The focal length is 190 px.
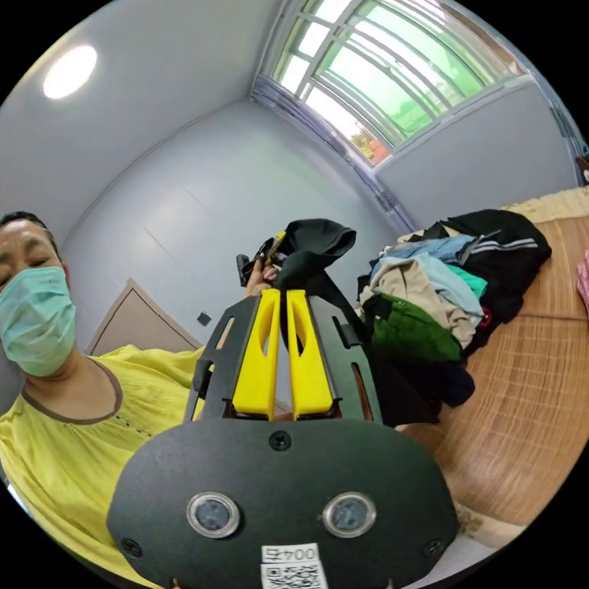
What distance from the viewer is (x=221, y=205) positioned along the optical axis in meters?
2.19

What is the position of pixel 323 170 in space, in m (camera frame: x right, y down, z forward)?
(0.478, -1.951, 2.604)

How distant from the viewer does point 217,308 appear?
2182 mm

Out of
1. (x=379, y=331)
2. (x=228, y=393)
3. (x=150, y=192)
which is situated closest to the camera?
(x=228, y=393)

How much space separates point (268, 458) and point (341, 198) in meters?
3.14

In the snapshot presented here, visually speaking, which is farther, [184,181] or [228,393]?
[184,181]

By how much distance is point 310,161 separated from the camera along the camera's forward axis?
8.361 ft

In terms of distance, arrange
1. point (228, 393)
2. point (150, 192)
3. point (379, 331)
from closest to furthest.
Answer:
point (228, 393) → point (379, 331) → point (150, 192)

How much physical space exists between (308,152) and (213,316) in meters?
2.85

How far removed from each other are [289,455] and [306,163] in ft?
10.66

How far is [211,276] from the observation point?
2.16 m

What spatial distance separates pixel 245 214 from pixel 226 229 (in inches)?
12.85

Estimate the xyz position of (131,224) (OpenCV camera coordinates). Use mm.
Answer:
(-2112, -935, 1807)

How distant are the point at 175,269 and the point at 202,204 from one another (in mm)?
908

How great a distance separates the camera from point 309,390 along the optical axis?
6.5 cm

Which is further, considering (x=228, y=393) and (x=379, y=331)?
(x=379, y=331)

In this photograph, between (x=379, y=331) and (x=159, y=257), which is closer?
(x=379, y=331)

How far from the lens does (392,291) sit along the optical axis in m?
1.01

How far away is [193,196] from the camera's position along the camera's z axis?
6.813 feet

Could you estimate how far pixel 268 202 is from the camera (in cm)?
237.1

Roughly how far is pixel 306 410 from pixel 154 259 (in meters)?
2.59

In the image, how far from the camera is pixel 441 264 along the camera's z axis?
2.771 feet

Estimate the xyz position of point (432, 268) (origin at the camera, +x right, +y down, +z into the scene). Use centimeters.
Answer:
(76.0, -14.6, 87.7)
